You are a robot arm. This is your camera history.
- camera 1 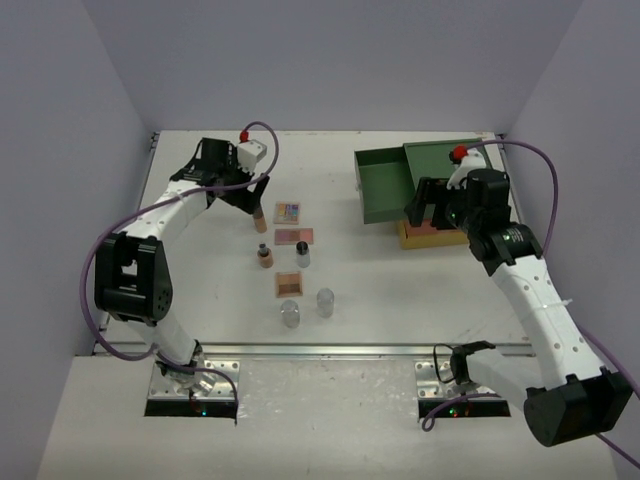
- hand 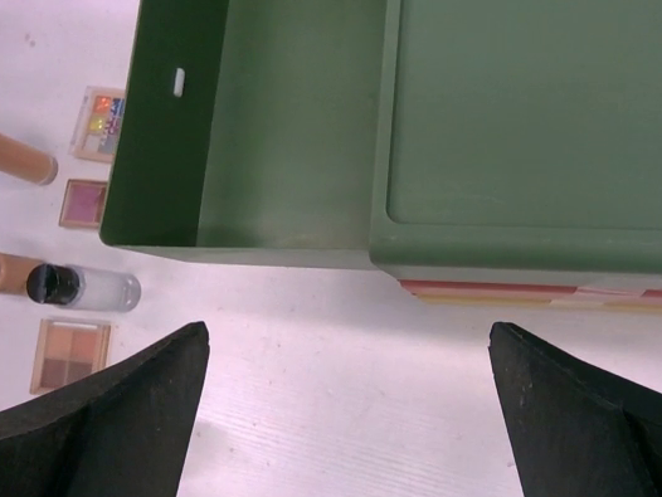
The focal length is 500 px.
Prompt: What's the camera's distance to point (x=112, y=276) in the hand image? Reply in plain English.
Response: Somewhere near 42.0 centimeters.

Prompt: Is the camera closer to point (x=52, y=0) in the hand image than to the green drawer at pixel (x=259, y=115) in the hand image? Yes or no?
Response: No.

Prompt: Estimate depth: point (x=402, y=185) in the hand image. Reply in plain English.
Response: Roughly 17.4 centimeters from the viewpoint.

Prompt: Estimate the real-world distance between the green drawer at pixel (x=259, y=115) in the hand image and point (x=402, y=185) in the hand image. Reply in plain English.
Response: It's about 13.1 centimeters.

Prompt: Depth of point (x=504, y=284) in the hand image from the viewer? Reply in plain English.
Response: Point (x=504, y=284) in the hand image sits about 20.2 centimeters away.

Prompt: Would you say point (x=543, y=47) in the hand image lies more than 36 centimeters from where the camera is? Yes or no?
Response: No.

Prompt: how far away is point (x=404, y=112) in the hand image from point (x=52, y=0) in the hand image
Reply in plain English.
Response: Estimated: 52.4 centimeters.

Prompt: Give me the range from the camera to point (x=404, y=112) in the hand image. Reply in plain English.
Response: 17.9 centimeters.

